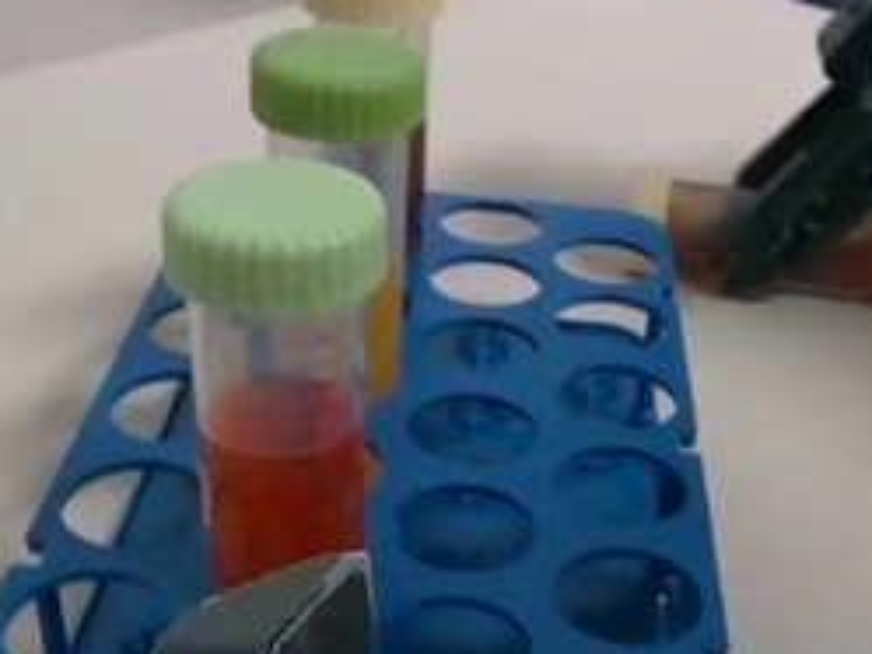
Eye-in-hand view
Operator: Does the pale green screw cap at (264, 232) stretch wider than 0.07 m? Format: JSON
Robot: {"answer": false}
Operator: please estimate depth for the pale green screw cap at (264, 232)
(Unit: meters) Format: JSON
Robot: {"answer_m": 0.200}
